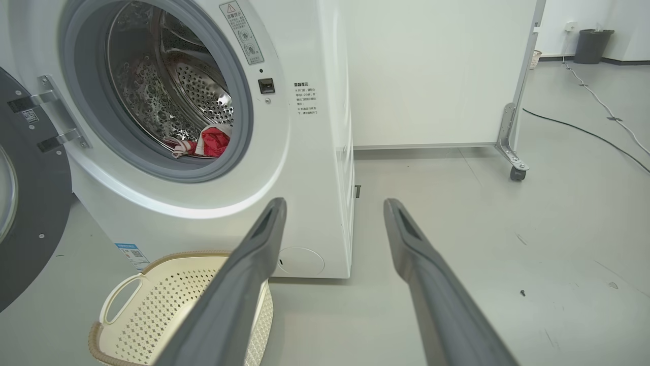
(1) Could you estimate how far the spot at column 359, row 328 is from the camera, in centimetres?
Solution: Roughly 48.5 cm.
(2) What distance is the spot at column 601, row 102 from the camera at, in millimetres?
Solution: Roughly 1246 mm.
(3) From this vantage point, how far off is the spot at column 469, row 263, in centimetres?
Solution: Roughly 58.5 cm.
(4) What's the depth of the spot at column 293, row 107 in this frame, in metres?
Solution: Roughly 0.343 m.
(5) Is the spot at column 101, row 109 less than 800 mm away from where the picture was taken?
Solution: Yes.
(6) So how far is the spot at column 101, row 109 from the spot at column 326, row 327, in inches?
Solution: Roughly 22.4 in.
